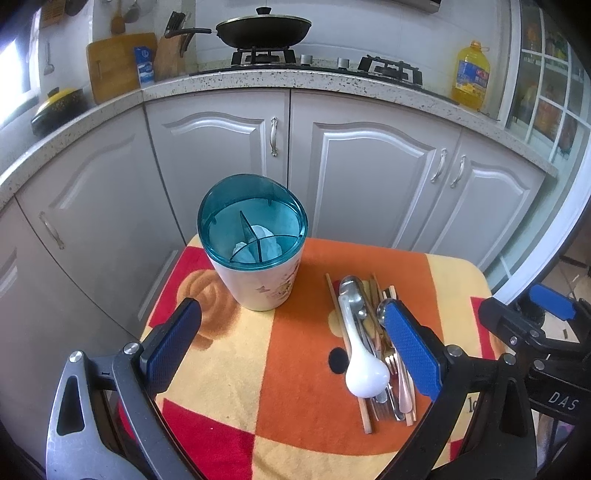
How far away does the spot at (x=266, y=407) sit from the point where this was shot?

21 centimeters.

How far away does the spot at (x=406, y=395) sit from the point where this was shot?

21 centimeters.

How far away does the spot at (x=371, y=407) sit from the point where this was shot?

21 centimeters.

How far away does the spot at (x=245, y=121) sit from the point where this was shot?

52 centimeters.

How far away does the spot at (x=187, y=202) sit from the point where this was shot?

75 centimeters.

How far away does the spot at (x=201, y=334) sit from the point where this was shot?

27 centimeters.

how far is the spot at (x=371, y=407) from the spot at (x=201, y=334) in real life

23 centimeters.

